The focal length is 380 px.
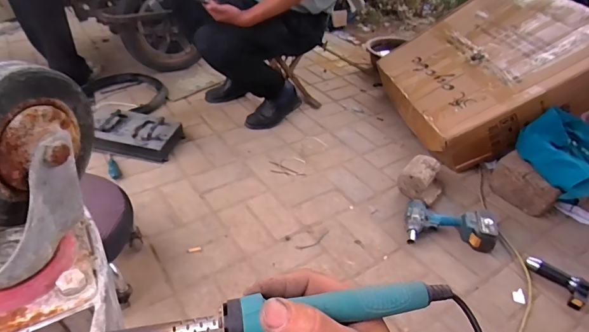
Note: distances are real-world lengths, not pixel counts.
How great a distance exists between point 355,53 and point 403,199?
1.117 metres

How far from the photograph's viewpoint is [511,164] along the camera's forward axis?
45.32 inches

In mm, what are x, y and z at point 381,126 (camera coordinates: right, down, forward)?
(345, -154, 1494)

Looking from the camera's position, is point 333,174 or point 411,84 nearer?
point 333,174

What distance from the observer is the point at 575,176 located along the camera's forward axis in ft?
3.487

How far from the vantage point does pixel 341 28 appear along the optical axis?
242.5cm

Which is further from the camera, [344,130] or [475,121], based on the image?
[344,130]

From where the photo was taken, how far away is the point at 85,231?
0.919 ft

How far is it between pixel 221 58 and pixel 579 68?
3.540 ft

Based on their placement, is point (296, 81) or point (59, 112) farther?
point (296, 81)

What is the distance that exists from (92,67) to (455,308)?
1.733 m

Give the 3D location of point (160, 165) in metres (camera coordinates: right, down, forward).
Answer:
(-0.441, -0.001, 1.247)

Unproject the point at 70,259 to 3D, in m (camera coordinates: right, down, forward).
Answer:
(-0.151, 0.063, 0.254)

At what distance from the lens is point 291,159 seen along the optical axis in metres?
1.325

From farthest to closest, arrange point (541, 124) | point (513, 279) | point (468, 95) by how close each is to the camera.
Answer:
point (468, 95)
point (541, 124)
point (513, 279)

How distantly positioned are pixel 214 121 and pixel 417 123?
0.761 metres

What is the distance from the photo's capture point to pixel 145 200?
3.725 feet

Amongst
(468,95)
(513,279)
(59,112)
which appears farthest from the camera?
(468,95)

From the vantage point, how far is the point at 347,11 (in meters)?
2.416

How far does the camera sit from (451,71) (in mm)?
1369

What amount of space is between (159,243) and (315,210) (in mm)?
447

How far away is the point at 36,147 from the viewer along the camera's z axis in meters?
0.219

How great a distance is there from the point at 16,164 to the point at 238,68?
1.168m
